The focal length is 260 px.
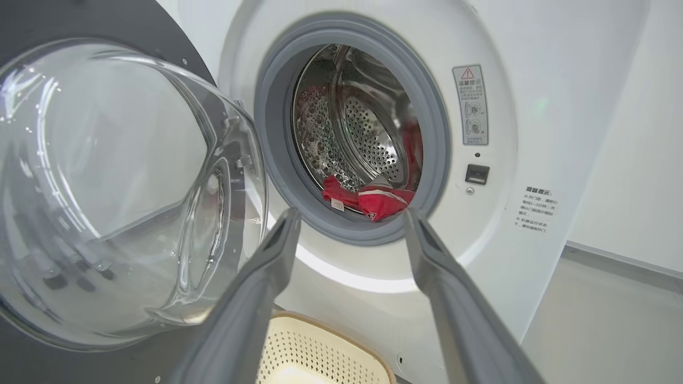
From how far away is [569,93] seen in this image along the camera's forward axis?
20.2 centimetres

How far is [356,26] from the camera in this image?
11.25 inches

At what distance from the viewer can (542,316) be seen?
613mm

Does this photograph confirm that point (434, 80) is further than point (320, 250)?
No

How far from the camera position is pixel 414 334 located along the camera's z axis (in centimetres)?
41.8

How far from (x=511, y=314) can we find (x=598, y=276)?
2.168ft

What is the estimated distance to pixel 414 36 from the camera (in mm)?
259

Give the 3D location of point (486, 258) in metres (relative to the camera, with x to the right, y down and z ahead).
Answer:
(0.166, 0.055, 0.297)

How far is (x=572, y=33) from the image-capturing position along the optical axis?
0.187 m

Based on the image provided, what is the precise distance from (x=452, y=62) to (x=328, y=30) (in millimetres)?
149

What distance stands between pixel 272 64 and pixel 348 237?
275 millimetres

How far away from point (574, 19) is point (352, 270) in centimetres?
39.6

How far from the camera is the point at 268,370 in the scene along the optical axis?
1.690 ft

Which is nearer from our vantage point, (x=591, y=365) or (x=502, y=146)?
(x=502, y=146)

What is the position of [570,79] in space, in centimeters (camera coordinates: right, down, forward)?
(18.1, -10.4, 19.8)

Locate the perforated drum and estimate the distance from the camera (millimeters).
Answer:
[368, 134], 733 millimeters

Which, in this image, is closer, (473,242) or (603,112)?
(603,112)

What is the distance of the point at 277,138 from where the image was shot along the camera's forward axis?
0.469 m
